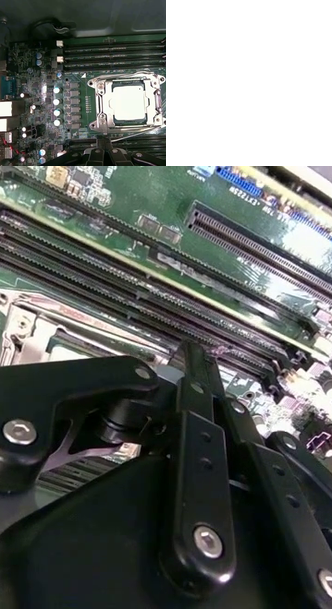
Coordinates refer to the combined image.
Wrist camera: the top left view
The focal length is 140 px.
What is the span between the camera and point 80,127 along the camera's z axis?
178mm

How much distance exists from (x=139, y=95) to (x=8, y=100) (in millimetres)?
161

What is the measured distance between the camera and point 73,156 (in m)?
0.100

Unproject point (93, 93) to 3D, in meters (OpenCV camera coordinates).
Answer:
(0.014, 0.013, 0.180)

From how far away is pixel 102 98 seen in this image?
174mm

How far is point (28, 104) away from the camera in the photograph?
0.188 m

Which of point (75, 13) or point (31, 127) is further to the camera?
point (31, 127)

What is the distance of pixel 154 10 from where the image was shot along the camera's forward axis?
0.134 metres

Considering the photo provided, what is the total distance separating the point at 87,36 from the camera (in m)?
0.190

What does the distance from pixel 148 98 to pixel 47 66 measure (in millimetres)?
140

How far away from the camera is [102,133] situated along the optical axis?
172 mm

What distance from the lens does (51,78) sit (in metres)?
0.188

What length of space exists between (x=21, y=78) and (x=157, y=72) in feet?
0.600

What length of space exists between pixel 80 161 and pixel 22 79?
137mm

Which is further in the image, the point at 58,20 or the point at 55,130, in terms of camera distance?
the point at 55,130

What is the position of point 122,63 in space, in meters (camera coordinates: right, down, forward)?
(0.052, -0.026, 0.179)

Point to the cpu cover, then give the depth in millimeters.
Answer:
(105,104), 172 millimeters
